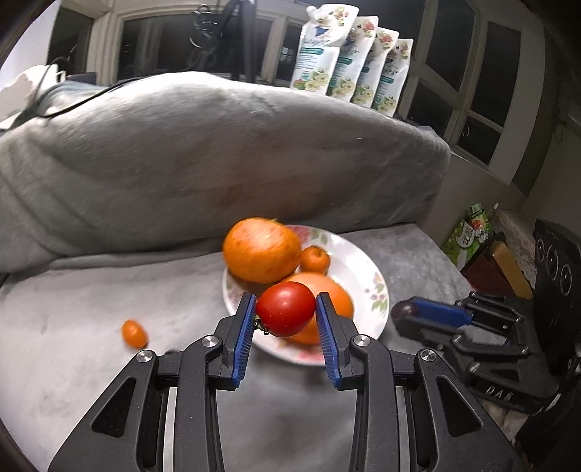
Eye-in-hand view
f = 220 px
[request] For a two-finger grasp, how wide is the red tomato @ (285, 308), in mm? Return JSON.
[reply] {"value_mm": 32}
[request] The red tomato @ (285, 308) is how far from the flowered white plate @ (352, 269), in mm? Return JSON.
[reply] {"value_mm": 182}
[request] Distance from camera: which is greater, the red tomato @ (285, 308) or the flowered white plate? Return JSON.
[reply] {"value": "flowered white plate"}
